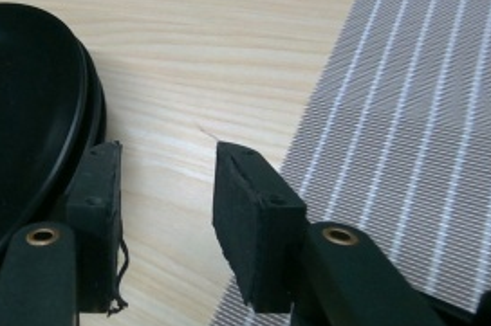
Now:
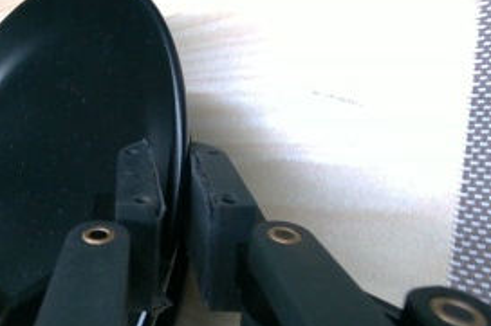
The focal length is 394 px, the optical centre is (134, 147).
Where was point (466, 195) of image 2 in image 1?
hidden
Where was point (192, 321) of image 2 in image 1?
hidden
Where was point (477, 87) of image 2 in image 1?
[289, 154]
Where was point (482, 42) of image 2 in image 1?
[300, 129]
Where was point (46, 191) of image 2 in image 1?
out of view
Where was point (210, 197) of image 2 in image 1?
on the gripper
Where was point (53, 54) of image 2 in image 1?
[17, 36]
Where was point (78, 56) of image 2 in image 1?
[39, 45]
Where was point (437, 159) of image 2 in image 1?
hidden
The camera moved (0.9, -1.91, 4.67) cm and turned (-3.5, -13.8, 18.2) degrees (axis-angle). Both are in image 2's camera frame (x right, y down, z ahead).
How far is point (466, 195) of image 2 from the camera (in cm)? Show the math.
In image 1: hidden, so can't triangulate
Depth ≈ 10.7 cm
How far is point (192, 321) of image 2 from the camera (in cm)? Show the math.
In image 1: hidden, so can't triangulate
Depth ≈ 14.2 cm
